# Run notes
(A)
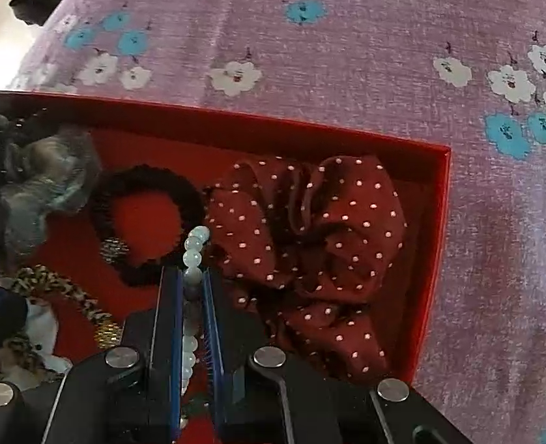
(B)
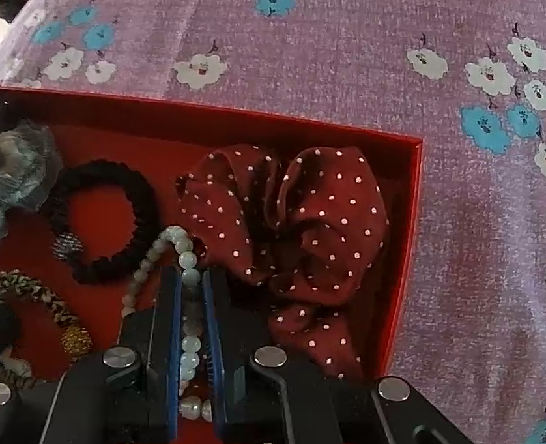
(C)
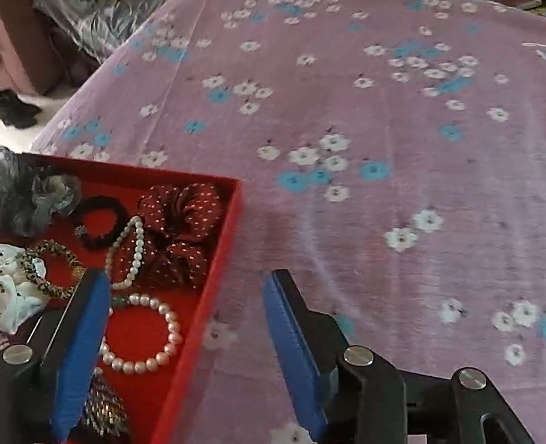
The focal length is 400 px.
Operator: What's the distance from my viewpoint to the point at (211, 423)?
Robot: 25.0 centimeters
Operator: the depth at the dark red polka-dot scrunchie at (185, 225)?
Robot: 31.0 centimeters
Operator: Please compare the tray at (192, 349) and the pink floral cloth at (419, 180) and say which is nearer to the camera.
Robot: the tray
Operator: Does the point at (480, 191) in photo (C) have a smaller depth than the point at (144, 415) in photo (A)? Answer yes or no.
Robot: no
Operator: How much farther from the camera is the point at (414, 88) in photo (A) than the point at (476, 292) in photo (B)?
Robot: 3.5 centimeters
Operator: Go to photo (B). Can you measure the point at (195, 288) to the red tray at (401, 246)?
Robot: 6.9 centimeters
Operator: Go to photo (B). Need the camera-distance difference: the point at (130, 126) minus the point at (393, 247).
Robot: 2.5 centimeters
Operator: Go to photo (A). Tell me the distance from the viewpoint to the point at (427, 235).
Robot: 14.4 centimeters
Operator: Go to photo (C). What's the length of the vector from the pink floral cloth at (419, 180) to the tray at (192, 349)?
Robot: 24.3 centimeters
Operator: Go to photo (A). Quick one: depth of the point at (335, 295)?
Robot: 13.2 centimeters
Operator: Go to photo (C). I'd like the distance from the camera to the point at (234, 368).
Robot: 27.3 centimeters
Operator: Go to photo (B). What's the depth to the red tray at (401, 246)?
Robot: 12.9 centimeters
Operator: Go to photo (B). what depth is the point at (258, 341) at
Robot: 9.3 centimeters
